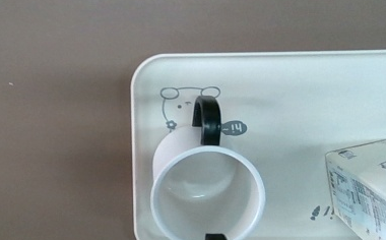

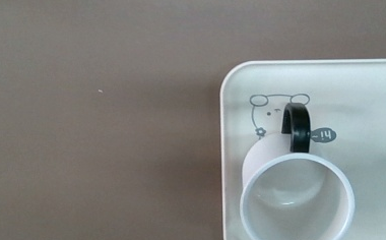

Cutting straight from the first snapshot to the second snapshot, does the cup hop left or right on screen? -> right
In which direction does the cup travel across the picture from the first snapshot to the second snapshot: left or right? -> right
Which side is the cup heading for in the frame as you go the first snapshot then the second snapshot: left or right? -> right
